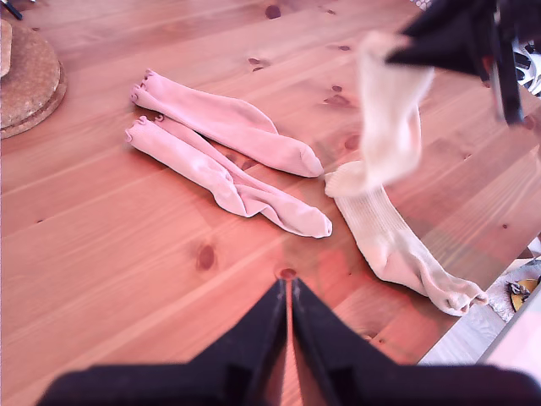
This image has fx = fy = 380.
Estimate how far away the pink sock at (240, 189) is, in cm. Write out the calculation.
True span ≈ 23.5 cm
Edges: (134, 123), (316, 237)
Apparent span = √((316 − 134)² + (237 − 123)²) = 215 px
Depth = focal length × true span / apparent span = 380 × 23.5 / 215 = 41.5 cm
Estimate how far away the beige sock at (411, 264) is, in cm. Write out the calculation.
True span ≈ 17.0 cm
Edges: (346, 197), (460, 315)
Apparent span = √((460 − 346)² + (315 − 197)²) = 164 px
Depth = focal length × true span / apparent span = 380 × 17.0 / 164 = 39.4 cm
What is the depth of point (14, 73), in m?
0.416
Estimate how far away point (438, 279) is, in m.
0.399
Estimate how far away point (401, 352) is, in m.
0.371
